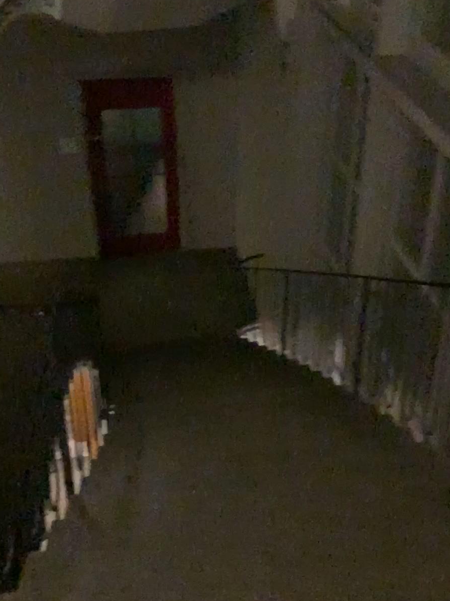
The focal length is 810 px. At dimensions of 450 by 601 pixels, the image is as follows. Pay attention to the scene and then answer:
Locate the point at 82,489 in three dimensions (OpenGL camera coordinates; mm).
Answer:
(-566, -750, -3163)

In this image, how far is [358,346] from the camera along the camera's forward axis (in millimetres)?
4903

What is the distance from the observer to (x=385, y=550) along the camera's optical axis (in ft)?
7.82

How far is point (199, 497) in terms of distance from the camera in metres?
2.97

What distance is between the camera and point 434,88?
453cm

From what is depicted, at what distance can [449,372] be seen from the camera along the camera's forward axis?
4253 mm

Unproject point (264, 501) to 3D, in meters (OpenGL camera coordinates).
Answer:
(0.14, -0.73, -2.91)

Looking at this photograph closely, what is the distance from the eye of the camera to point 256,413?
15.3 ft

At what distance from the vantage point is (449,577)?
2.18 m

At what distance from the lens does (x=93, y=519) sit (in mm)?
2754

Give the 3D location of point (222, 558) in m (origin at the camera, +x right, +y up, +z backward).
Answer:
(-0.01, -0.75, -2.32)

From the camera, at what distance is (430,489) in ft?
10.0
